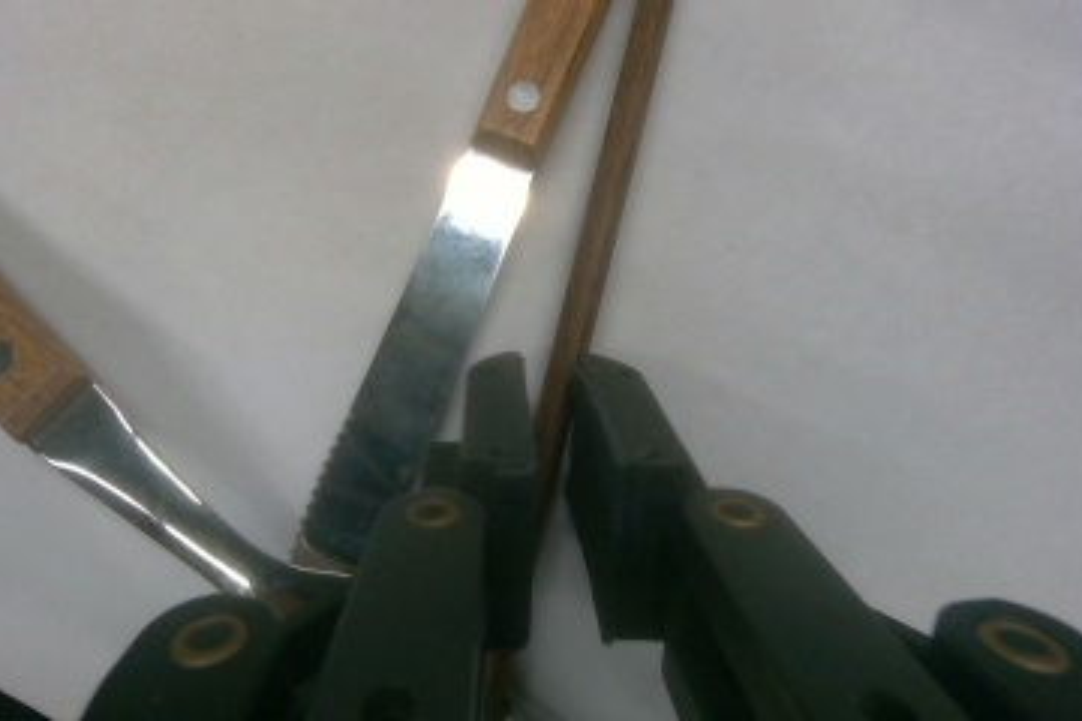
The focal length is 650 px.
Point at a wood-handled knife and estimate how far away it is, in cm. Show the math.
Pixel: (398, 404)
Edges: (418, 258), (487, 288)
Span in the image = √((487 − 418)² + (288 − 258)²) = 75 px
Actual span ≈ 1.4 cm
Depth = focal length × actual span ÷ span in the image = 650 × 1.4 ÷ 75 = 12.1 cm
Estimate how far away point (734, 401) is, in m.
0.11
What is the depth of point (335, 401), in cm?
11.3
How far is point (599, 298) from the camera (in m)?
0.12
